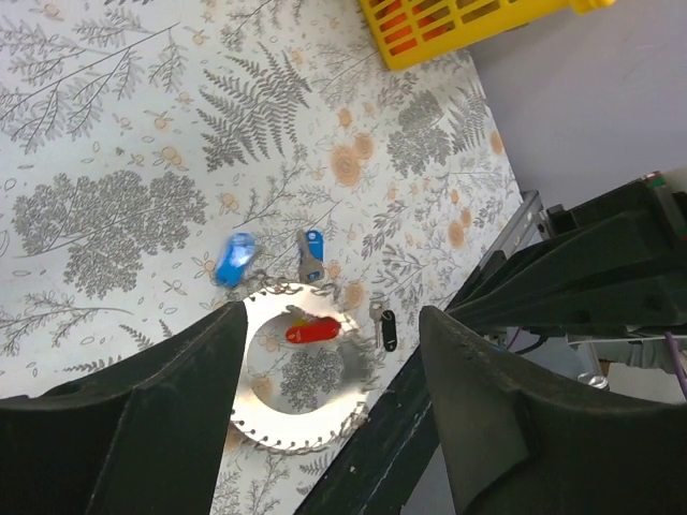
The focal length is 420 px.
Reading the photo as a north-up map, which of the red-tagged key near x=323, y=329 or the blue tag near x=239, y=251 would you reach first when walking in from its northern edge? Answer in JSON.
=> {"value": "the blue tag"}
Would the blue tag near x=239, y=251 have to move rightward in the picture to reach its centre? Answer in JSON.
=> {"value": "yes"}
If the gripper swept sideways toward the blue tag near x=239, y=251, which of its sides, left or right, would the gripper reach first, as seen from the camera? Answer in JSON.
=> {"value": "right"}
